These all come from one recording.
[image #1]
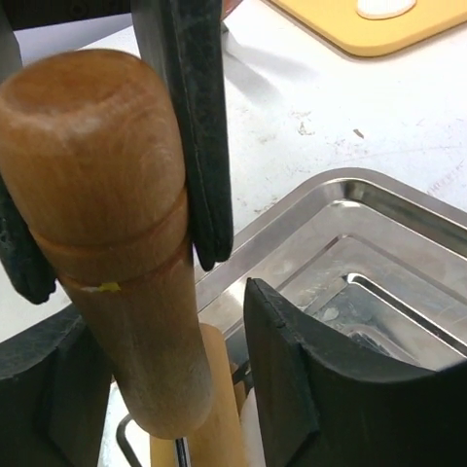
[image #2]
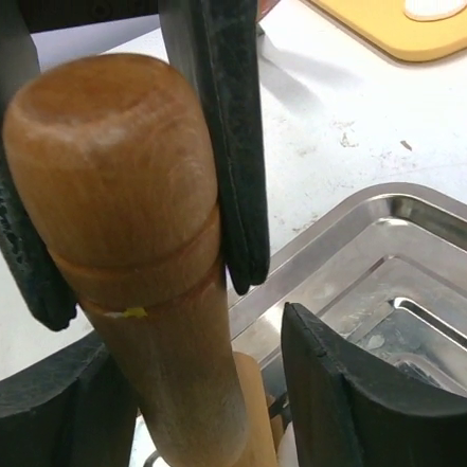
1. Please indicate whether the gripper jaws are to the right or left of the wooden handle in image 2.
right
